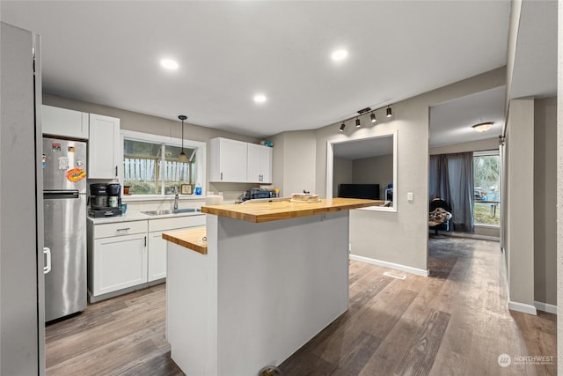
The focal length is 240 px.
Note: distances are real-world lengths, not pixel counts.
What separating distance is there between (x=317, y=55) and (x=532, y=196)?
8.33 ft

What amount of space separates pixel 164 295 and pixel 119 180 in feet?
5.76

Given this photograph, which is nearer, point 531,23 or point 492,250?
point 531,23

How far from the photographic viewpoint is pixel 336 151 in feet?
19.3

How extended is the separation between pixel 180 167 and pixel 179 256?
116 inches

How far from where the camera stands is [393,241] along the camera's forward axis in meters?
3.66

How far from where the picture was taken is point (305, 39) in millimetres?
1991

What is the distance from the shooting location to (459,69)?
2.68 m

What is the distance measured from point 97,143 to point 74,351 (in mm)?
2188

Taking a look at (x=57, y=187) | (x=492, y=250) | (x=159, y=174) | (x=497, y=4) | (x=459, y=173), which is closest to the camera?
(x=497, y=4)

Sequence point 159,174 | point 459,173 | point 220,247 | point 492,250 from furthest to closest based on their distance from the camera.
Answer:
point 459,173, point 492,250, point 159,174, point 220,247

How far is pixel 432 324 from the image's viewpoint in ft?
7.17

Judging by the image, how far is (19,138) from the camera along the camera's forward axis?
0.73m

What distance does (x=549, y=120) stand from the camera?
2.40 m

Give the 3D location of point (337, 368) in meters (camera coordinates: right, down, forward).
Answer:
(0.39, 1.26, 1.66)

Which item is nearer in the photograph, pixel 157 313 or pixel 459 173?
pixel 157 313

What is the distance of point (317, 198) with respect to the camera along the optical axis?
6.08 ft

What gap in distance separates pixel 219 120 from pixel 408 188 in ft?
10.5

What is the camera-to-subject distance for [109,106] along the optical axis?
3.26 meters

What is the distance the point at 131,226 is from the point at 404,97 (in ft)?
13.0

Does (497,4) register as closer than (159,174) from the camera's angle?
Yes

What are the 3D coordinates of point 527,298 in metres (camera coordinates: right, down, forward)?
(2.48, 1.11, 2.39)

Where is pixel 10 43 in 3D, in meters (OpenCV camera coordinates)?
(-0.82, -0.44, 0.72)
